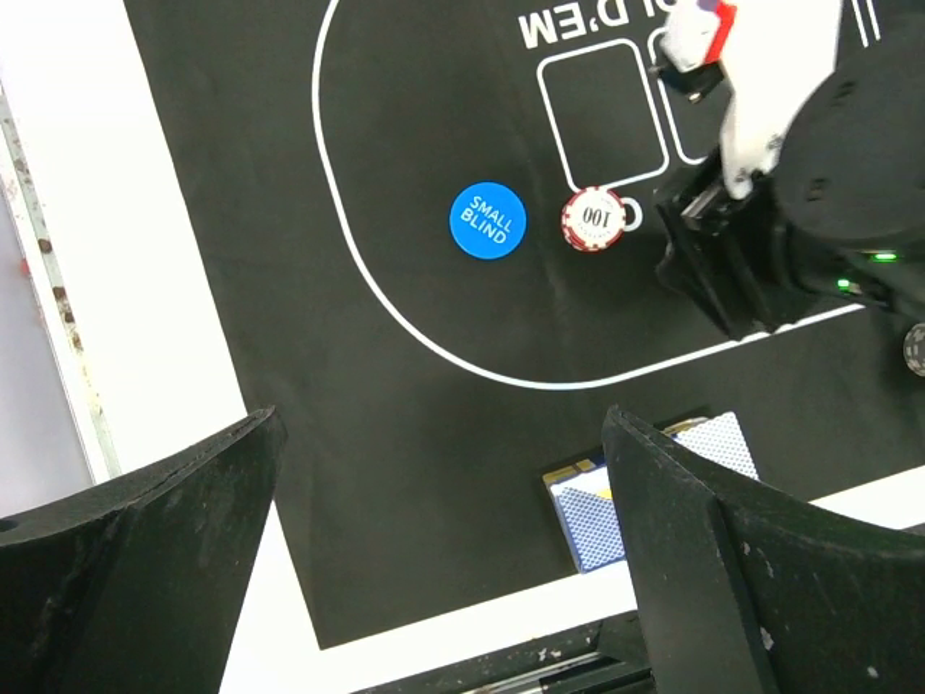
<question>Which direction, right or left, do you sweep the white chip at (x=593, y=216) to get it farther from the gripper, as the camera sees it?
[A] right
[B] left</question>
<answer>A</answer>
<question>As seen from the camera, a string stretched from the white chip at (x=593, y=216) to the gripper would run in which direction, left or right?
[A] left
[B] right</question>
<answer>A</answer>
